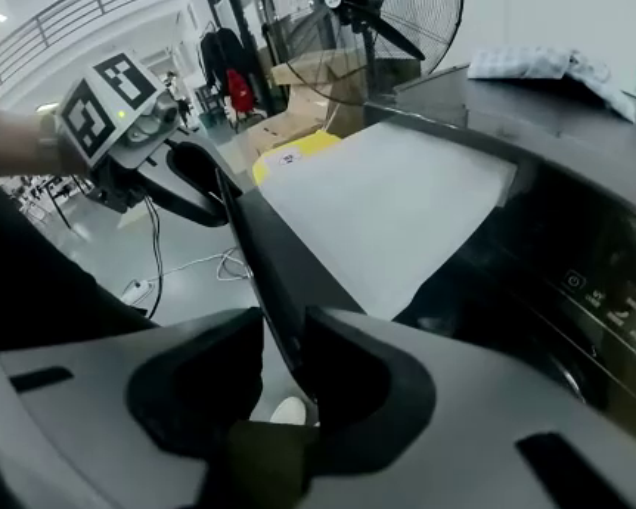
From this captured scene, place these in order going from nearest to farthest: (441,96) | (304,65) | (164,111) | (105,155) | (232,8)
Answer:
1. (105,155)
2. (164,111)
3. (441,96)
4. (304,65)
5. (232,8)

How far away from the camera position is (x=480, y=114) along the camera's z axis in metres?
0.17

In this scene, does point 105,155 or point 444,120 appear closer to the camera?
point 105,155

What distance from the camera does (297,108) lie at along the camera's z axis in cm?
126.7

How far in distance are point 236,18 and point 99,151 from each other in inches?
121.74

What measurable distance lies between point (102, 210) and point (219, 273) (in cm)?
236.3

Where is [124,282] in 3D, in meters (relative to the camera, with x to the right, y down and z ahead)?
(-1.367, 0.276, 1.289)

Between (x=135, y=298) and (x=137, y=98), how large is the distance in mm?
1518

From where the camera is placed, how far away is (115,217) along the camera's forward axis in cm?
185.5

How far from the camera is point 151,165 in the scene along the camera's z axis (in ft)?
0.51

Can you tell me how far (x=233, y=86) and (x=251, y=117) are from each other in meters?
0.54

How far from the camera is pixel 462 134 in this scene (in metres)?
0.17

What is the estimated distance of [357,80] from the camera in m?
1.02

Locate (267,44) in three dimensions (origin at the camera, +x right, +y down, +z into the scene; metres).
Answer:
(-0.460, -2.086, 1.571)

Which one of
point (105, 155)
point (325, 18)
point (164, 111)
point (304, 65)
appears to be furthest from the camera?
point (304, 65)

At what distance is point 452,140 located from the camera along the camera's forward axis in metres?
0.19

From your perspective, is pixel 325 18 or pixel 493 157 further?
pixel 325 18

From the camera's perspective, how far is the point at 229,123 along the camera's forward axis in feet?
8.62

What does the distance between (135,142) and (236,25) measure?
3.10 metres

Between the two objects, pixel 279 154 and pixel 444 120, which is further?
pixel 279 154

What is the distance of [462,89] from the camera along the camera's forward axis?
227mm

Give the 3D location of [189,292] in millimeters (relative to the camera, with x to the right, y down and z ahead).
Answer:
(-728, 249, 1180)

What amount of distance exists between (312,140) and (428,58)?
52.4 centimetres
